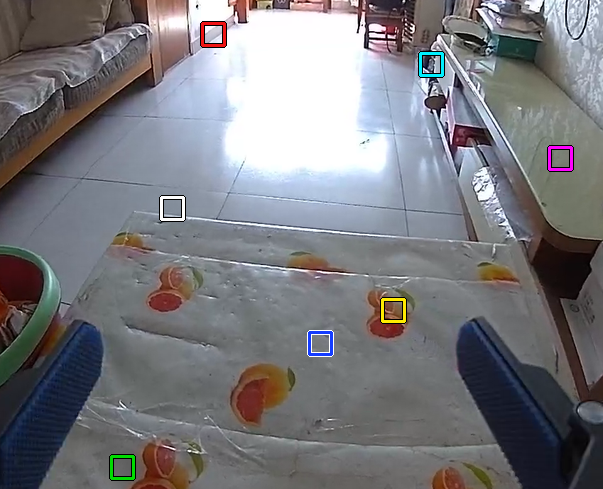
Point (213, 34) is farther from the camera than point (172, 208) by 182.9 cm.
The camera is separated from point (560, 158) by 89.0 cm.
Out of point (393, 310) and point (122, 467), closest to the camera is point (122, 467).
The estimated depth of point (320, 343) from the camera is 44.7 cm.
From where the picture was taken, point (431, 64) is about 217.9 cm away.
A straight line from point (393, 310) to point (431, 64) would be 209.3 cm long.
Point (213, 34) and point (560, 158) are 307.4 cm apart.
